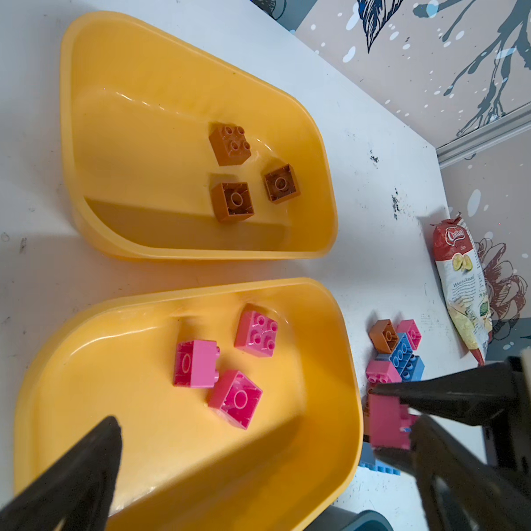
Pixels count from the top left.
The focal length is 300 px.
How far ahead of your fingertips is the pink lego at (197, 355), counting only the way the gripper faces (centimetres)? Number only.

10.3

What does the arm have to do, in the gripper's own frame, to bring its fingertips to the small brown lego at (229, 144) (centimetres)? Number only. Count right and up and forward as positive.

-3.4, 4.9, 25.1

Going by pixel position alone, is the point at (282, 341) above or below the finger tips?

above

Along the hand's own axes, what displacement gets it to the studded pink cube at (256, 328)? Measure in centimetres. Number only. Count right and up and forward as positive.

-0.7, -8.7, 15.3

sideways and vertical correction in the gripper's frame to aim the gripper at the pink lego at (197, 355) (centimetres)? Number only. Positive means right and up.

-4.9, -6.9

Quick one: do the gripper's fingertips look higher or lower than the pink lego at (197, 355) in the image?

lower

